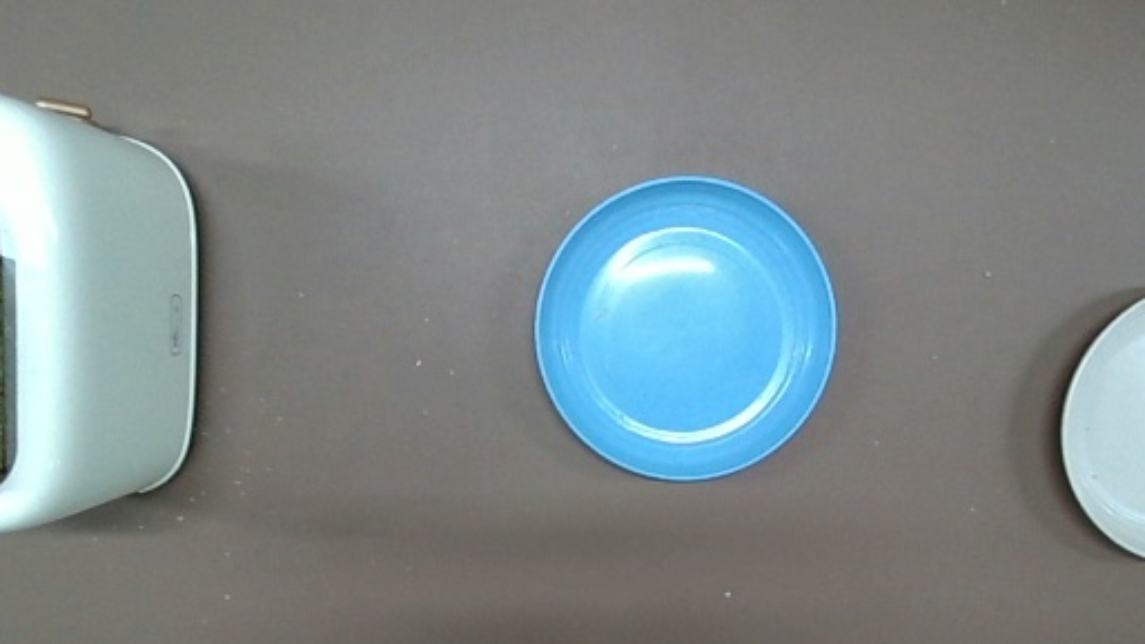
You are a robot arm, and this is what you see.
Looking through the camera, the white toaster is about 46 centimetres away.
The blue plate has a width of 20 centimetres.
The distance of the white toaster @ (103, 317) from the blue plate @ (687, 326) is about 35 centimetres.
